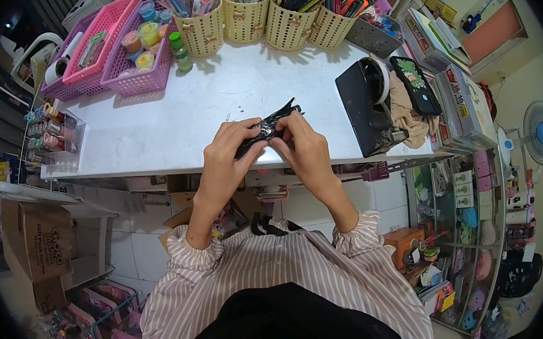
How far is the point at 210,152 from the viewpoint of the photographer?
8.95 inches

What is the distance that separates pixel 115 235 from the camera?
106.9 centimetres

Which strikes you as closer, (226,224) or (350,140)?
(350,140)

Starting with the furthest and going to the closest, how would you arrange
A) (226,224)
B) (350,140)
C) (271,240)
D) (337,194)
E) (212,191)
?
1. (226,224)
2. (271,240)
3. (350,140)
4. (337,194)
5. (212,191)

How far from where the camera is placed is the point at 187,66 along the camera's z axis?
29.2 centimetres

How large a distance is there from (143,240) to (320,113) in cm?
146.2

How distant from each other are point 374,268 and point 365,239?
0.057 metres

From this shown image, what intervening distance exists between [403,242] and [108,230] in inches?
87.75

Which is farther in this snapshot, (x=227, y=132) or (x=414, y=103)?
(x=414, y=103)

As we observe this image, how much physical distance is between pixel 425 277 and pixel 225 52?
5.393 feet

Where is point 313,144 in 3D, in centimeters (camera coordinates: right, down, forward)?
(5.4, -3.2, 24.6)

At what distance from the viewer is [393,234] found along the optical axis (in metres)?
1.332

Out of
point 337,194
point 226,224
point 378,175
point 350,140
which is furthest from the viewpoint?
point 226,224

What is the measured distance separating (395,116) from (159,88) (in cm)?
44.1

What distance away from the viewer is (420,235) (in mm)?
1243

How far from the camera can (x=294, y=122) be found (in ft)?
0.799

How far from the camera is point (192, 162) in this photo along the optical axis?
0.280 m

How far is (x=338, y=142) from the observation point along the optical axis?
31.2 cm

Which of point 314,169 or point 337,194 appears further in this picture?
point 337,194

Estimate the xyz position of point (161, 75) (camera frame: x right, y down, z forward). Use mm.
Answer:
(-184, -156, 263)

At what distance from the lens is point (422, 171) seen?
1.278m

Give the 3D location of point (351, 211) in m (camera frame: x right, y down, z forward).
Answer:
(0.130, 0.069, 0.297)

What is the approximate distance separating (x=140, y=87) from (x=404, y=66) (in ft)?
1.787
